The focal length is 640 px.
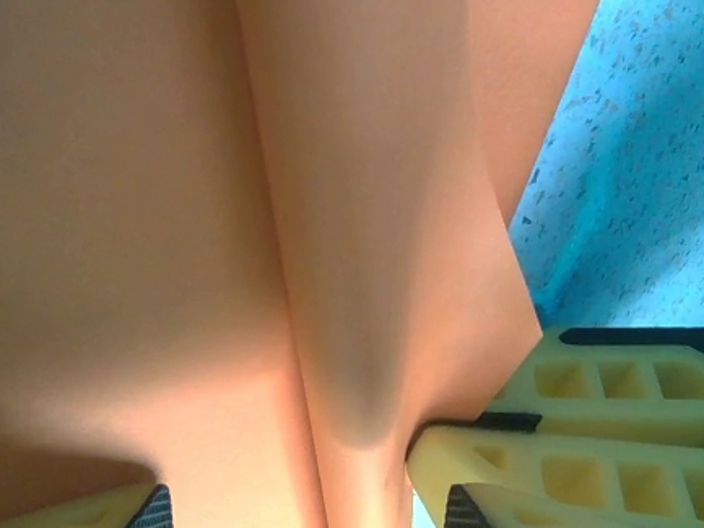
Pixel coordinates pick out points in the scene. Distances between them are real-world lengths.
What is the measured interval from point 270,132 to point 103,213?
0.02 m

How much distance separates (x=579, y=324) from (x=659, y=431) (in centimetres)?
6.2

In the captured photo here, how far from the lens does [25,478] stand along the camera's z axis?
7.1cm

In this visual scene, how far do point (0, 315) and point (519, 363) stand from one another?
104 mm

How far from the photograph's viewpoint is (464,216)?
106 mm

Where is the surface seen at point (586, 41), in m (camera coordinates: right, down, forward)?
(0.041, -0.039, 0.116)

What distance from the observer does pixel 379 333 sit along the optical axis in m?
0.10

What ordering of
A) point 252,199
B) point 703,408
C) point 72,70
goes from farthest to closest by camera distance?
1. point 703,408
2. point 252,199
3. point 72,70

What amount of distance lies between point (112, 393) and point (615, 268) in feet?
0.50

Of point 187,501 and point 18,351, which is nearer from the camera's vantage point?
point 18,351

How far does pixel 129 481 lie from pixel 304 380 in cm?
3.0

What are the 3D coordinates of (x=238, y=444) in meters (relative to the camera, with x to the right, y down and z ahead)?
(-0.018, 0.028, 0.096)

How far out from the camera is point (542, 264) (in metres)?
0.15

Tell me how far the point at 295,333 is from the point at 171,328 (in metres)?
0.02

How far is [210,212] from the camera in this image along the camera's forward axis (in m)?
0.07

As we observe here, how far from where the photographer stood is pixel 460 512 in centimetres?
8.5

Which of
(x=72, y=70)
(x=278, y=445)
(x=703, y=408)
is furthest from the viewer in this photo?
(x=703, y=408)

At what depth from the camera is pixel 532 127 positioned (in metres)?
0.12

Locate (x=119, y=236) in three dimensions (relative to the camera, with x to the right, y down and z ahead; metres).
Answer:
(-0.025, -0.003, 0.066)

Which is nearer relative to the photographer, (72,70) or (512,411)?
(72,70)

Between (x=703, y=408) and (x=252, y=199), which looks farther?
(x=703, y=408)

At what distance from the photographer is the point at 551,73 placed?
11.3 centimetres

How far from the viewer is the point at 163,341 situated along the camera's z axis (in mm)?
77
